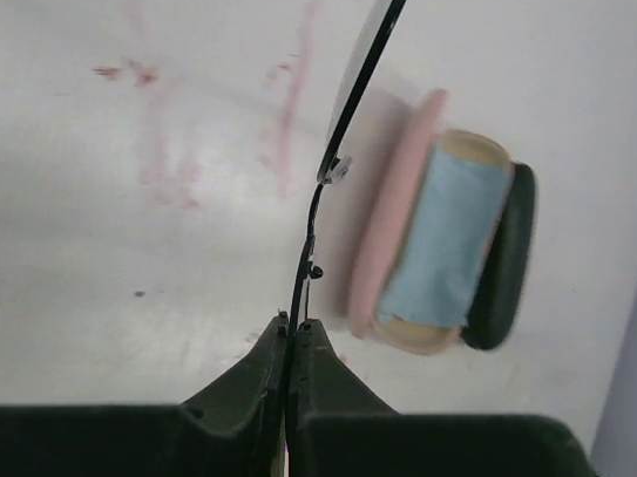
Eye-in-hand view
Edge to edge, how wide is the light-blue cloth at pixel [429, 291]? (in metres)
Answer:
0.056 metres
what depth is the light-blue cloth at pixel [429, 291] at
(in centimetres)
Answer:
32.2 centimetres
